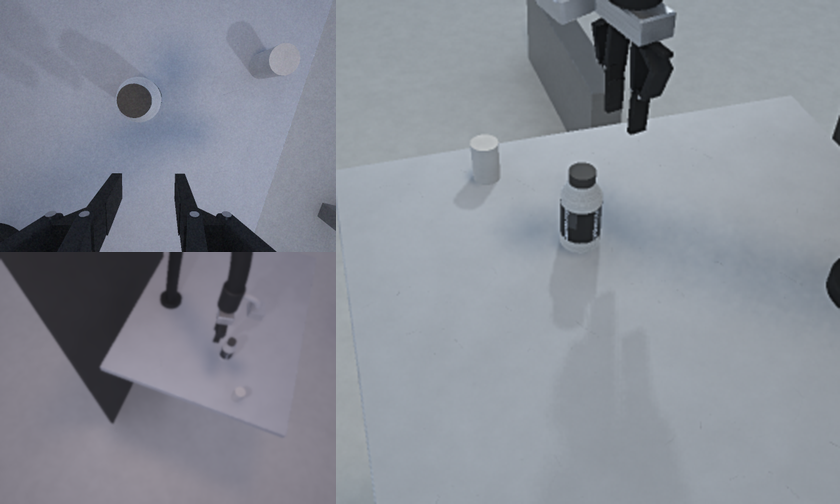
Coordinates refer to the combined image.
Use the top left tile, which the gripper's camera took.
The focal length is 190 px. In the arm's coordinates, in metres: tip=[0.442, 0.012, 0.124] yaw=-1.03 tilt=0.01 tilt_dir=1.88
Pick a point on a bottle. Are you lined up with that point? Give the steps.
Bottle: at (139, 99)
Spot straight below the gripper: (156, 141)
Offset right in the picture ~ -0.012 m
Offset up in the picture ~ 0.063 m
Picture right, in the arm's axes = (cos(yaw), sin(yaw)) = (cos(-1.03), sin(-1.03)) = (0.515, -0.857)
Picture up, in the arm's axes = (-sin(yaw), cos(yaw)) = (0.857, 0.515)
Move = offset right * picture right + offset up * picture up = -0.012 * (0.515, -0.857) + 0.063 * (0.857, 0.515) = (0.048, 0.043) m
Target = tip + move = (0.442, 0.012) + (0.048, 0.043) = (0.490, 0.055) m
Length of the move = sqrt(0.048**2 + 0.043**2) = 0.064 m
Lined up (within 0.02 m)? 0.064 >= 0.02, so no
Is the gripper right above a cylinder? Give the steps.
Cylinder: at (275, 62)
Spot straight below the gripper: (156, 141)
Offset right in the picture ~ 0.131 m
Offset up in the picture ~ 0.105 m
Picture right, in the arm's axes = (cos(yaw), sin(yaw)) = (cos(-1.03), sin(-1.03)) = (0.515, -0.857)
Picture up, in the arm's axes = (-sin(yaw), cos(yaw)) = (0.857, 0.515)
Move = offset right * picture right + offset up * picture up = 0.131 * (0.515, -0.857) + 0.105 * (0.857, 0.515) = (0.157, -0.058) m
Target = tip + move = (0.442, 0.012) + (0.157, -0.058) = (0.599, -0.046) m
Length of the move = sqrt(0.157**2 + (-0.058)**2) = 0.167 m
Lined up (within 0.02 m)? 0.167 >= 0.02, so no
